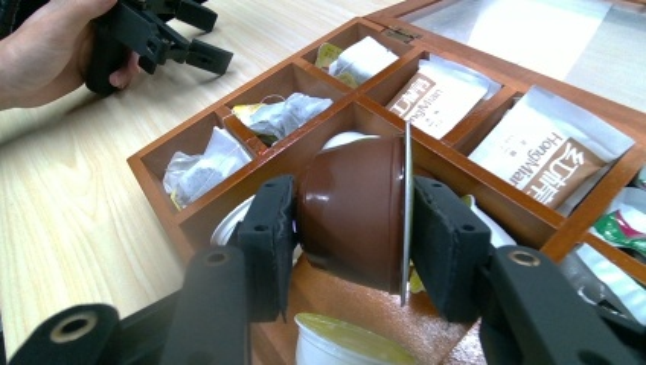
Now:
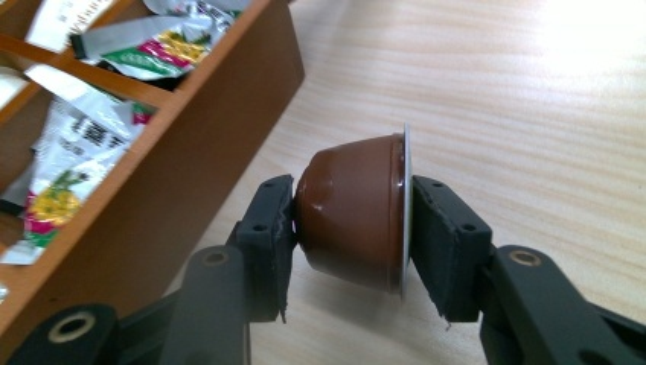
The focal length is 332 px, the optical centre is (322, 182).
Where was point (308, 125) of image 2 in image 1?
out of view
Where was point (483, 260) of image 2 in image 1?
on the gripper
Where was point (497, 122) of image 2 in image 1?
out of view
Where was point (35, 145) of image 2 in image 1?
hidden
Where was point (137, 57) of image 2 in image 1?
out of view
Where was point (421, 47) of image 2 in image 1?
out of view
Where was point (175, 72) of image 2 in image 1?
out of view
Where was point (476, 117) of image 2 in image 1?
out of view
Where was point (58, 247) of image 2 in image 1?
out of view
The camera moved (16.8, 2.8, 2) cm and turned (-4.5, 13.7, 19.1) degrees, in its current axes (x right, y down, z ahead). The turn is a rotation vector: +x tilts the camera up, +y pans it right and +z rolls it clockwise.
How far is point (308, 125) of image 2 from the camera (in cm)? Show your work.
Match in image 1: out of view, so can't triangulate
Depth ≈ 16.2 cm
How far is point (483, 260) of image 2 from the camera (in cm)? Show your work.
Match in image 1: it moves with the camera, so can't triangulate
Depth ≈ 7.1 cm
